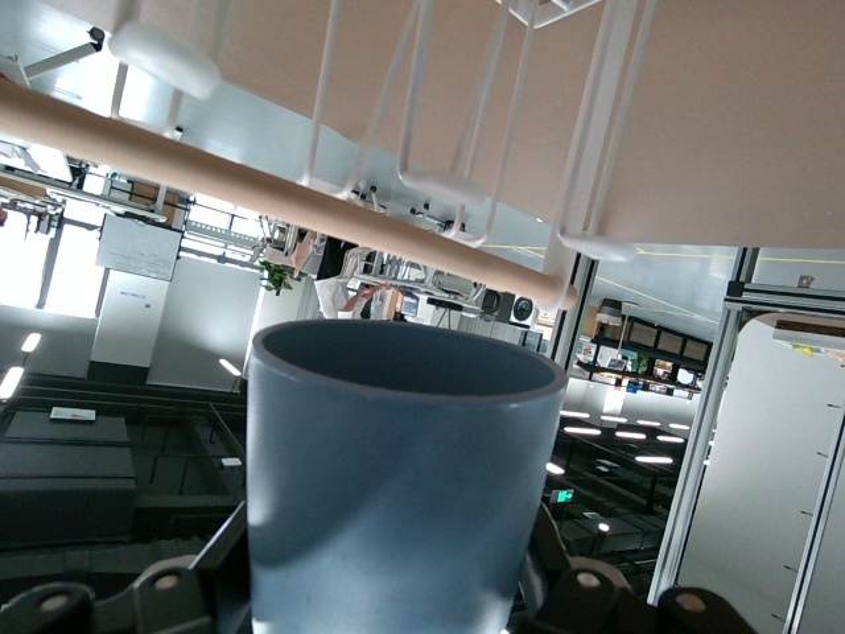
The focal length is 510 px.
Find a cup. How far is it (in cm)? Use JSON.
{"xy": [400, 439], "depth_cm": 9.2}
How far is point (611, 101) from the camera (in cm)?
22.4
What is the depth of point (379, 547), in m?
0.097
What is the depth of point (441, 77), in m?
0.426
